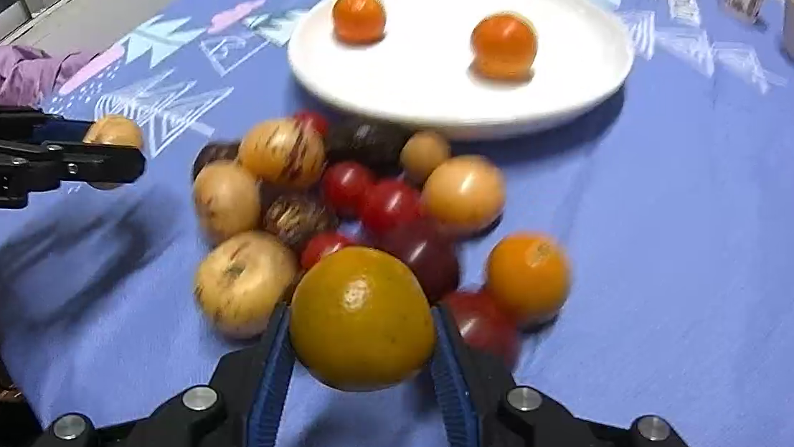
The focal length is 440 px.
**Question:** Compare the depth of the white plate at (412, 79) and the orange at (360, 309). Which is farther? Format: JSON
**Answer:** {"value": "white plate"}

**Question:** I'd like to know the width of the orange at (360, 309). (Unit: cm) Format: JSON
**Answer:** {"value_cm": 3.3}

